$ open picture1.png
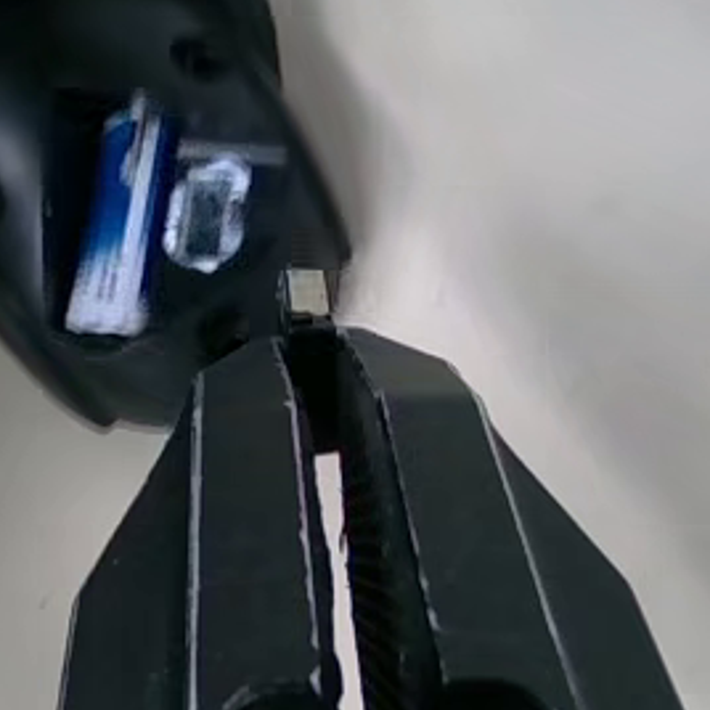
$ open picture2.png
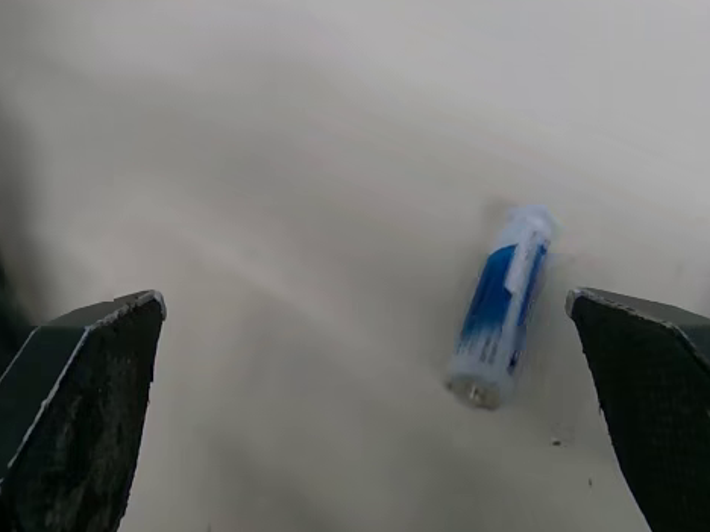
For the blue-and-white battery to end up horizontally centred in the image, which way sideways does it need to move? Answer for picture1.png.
Right

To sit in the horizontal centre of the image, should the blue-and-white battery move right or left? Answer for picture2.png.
Left

